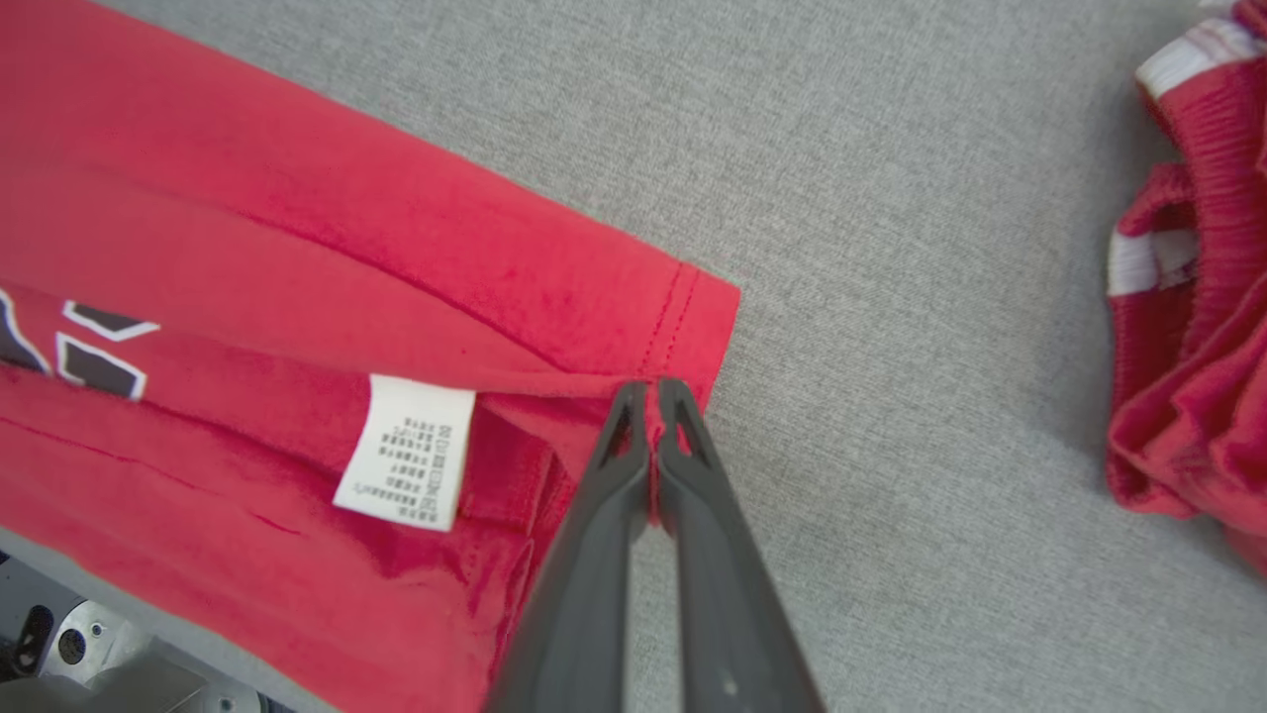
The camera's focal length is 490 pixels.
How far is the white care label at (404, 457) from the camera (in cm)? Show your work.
Actual size ≈ 3.1 cm
Endpoints: (391, 521), (420, 382)
Size in pixels = √((420 - 391)² + (521 - 382)²) = 142 px
Distance from the camera = focal length × actual size / size in pixels = 490 × 3.1 / 142 = 10.7 cm
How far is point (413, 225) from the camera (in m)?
0.132
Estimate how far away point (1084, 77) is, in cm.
14.7
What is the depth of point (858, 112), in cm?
14.2
